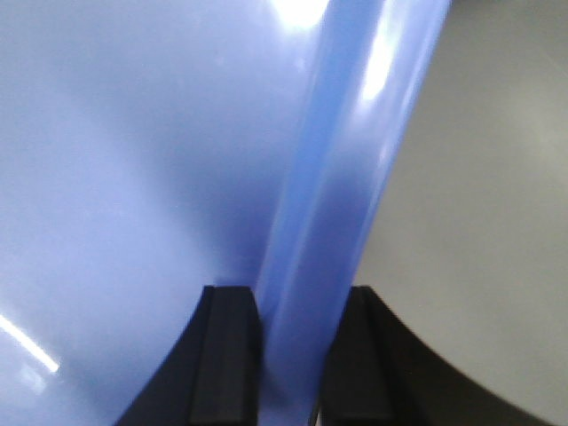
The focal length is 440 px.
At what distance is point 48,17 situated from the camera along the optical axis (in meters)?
0.117

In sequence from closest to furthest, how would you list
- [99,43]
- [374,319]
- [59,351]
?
1. [374,319]
2. [99,43]
3. [59,351]

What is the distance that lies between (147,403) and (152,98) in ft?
0.269

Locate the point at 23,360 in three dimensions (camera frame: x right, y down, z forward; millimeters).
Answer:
(-85, 53, 144)

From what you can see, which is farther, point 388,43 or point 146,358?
point 146,358

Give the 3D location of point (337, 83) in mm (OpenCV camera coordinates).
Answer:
(13, -28, 108)

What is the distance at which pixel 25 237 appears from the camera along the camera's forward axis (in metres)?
0.133

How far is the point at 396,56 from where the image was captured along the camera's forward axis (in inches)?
3.68

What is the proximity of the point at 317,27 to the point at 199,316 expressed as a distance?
0.249 feet

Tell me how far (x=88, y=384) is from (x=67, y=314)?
27 mm

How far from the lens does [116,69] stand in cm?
12.1

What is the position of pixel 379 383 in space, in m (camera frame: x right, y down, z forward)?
(0.016, 0.032, 0.075)

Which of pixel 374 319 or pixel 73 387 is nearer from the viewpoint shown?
pixel 374 319

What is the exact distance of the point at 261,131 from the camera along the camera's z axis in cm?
12.3

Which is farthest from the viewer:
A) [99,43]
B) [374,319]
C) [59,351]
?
[59,351]

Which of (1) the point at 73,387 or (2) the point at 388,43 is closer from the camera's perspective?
(2) the point at 388,43

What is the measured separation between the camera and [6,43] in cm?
11.9

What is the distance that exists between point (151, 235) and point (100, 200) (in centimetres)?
1.8

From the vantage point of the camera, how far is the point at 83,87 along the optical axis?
0.123 m

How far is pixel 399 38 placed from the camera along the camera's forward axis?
9.2cm

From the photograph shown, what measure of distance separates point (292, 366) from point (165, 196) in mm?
64

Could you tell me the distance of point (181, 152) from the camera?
127mm

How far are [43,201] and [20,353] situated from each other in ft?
0.173
